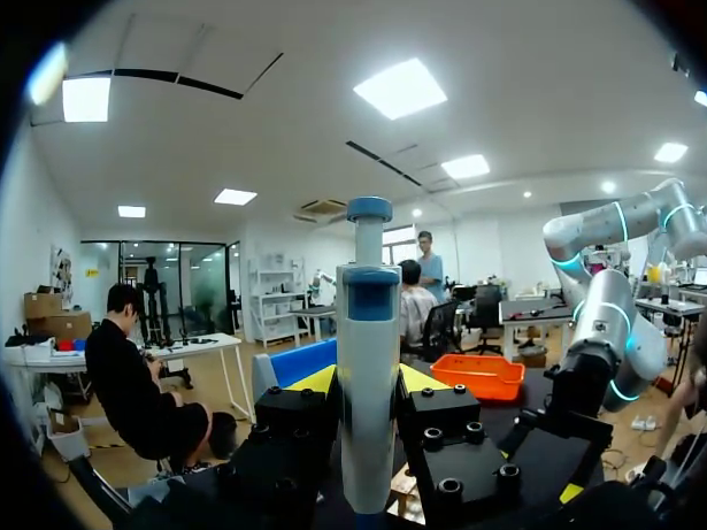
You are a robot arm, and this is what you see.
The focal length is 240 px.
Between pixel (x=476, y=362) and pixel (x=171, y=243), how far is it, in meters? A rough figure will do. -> Roughly 6.1 metres
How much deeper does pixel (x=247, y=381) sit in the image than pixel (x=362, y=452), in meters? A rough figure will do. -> Roughly 2.5 metres
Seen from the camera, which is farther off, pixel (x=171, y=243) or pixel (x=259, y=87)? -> Pixel (x=171, y=243)
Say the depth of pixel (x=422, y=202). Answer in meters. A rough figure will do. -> Roughly 4.4 metres
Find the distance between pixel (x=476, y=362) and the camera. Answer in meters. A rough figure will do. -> Roughly 0.7 metres
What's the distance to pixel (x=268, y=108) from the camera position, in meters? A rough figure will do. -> Roughly 1.7 metres
